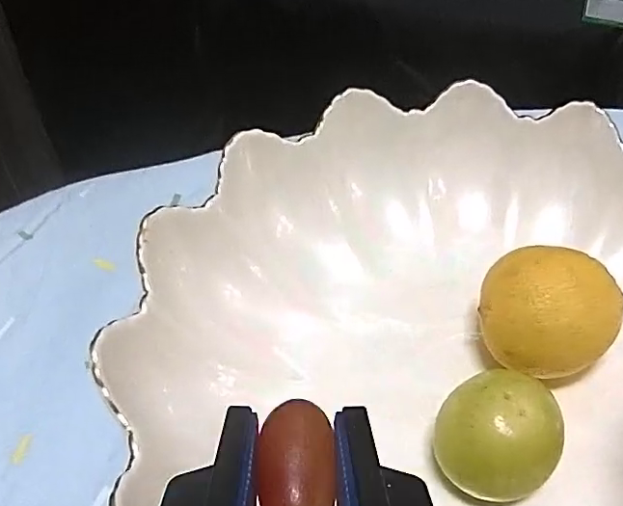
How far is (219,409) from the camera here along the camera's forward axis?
220 mm

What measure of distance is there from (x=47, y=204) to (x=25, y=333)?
0.106 meters

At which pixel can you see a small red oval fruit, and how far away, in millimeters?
(293, 472), 106 millimeters

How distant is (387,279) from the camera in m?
0.281

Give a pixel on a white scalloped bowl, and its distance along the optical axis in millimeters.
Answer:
[351, 235], 284 millimeters

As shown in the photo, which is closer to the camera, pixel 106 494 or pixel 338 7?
pixel 106 494

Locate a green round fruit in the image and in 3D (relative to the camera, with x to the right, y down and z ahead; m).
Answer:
(498, 434), at (0.062, 0.059, 0.183)

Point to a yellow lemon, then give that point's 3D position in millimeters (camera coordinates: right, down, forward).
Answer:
[550,308], at (89, 20, 208)

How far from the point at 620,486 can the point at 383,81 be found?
0.386m

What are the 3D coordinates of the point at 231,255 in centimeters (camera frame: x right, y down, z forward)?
(-3.4, 0.1, 25.3)

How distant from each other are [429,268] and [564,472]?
0.385 ft

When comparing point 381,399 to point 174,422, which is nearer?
point 174,422

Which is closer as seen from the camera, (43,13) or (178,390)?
(178,390)

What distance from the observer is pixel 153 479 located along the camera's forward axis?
16.8 cm

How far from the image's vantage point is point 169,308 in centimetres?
22.3

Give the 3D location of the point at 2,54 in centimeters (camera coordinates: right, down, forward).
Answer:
(-32.2, -21.2, 53.9)

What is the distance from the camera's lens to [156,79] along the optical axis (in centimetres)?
54.0

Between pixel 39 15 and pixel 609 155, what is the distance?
0.512m

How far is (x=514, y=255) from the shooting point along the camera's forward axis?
225 mm

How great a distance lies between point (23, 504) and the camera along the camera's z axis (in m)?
0.212

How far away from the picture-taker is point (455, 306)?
270 mm
